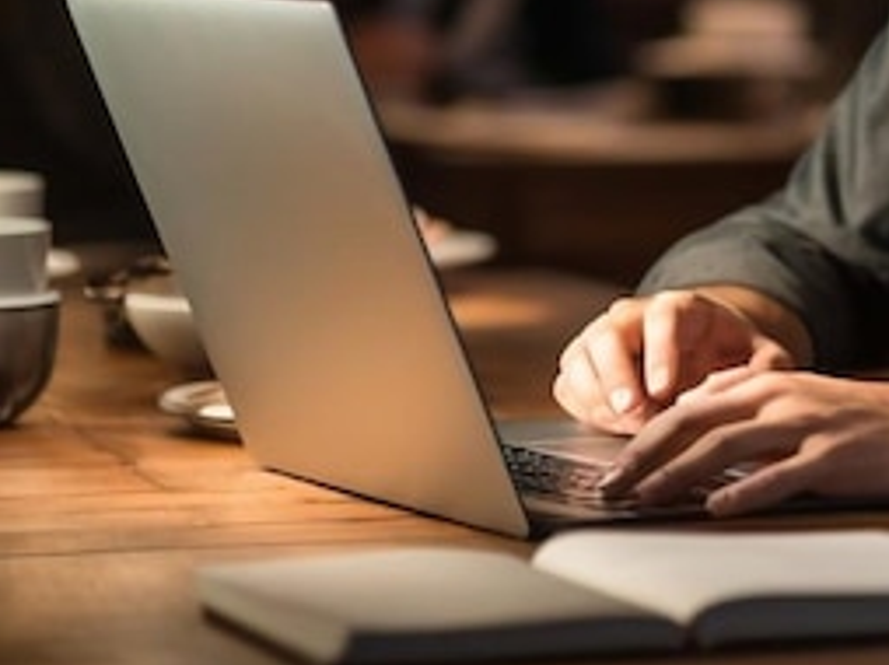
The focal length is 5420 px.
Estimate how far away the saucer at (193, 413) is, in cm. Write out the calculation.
Opposite edges: (159, 409), (233, 410)
True size: about 5.1 cm
Apparent size = sqrt((233 - 159)^2 + (410 - 409)^2) = 74 px
Distance = focal length * true size / apparent size = 5420 * 5.1 / 74 = 373.5 cm
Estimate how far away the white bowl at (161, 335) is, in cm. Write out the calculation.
Opposite edges: (153, 281), (186, 377)
True size: about 7.9 cm
Apparent size = sqrt((186 - 153)^2 + (377 - 281)^2) = 102 px
Distance = focal length * true size / apparent size = 5420 * 7.9 / 102 = 419.8 cm
